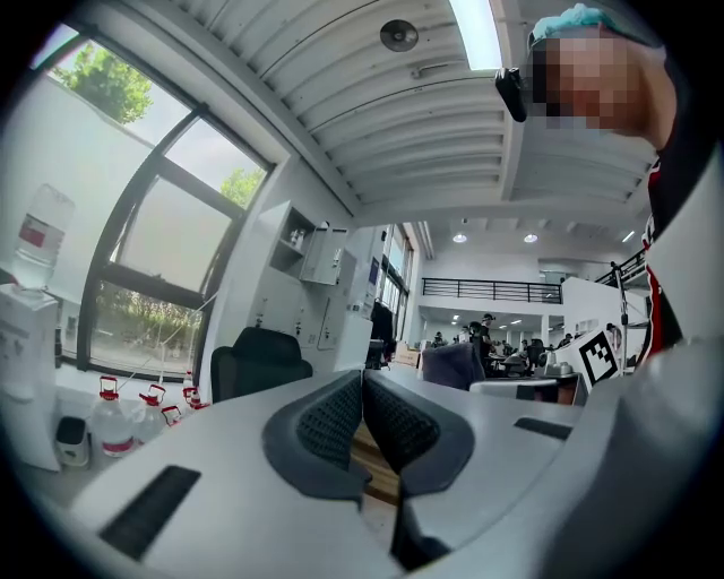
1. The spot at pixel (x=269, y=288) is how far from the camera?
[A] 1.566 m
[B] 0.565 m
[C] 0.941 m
[C]
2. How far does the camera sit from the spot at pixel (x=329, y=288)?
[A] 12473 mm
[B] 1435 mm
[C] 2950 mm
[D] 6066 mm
[B]
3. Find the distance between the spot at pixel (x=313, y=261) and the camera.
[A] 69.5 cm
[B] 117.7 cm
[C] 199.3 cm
[B]
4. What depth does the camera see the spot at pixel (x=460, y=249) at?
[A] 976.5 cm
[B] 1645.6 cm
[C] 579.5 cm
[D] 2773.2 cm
[C]
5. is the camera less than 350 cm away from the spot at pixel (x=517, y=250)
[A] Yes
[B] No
[B]
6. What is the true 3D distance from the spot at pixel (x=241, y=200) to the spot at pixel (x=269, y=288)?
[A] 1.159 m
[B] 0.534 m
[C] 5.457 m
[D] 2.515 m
[A]
